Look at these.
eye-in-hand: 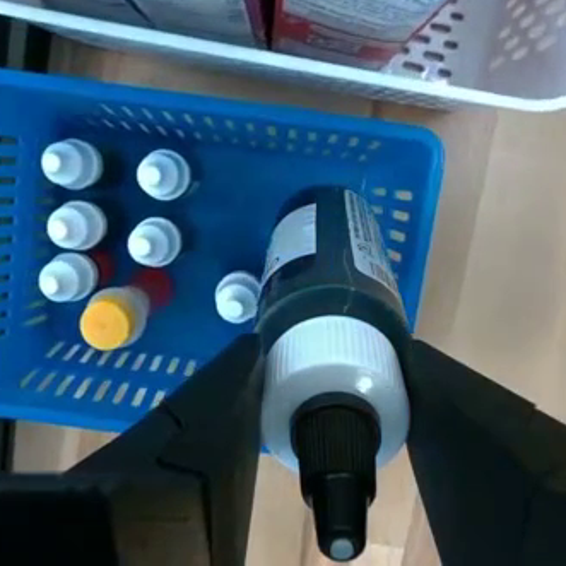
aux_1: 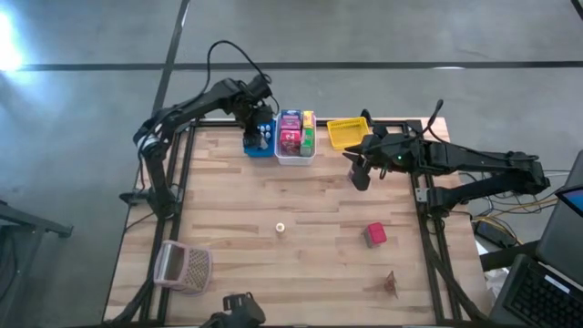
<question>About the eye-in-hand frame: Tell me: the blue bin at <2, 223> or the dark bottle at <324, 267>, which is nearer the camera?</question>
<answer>Looks like the dark bottle.</answer>
